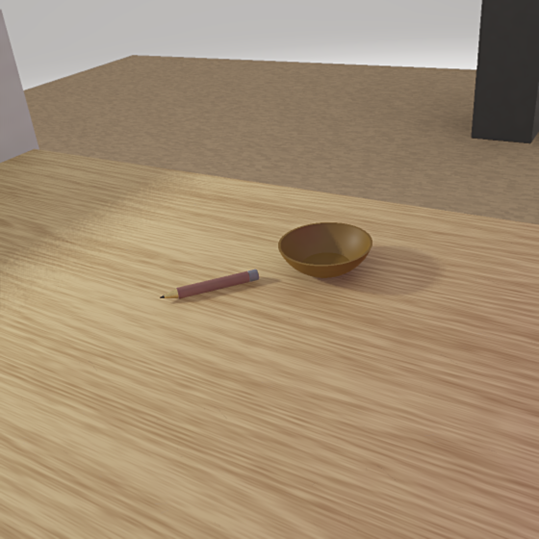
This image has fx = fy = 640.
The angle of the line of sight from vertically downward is 60°.
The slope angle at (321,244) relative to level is 42°.
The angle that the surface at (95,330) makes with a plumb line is 90°.
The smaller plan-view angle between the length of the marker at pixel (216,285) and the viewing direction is 74°.
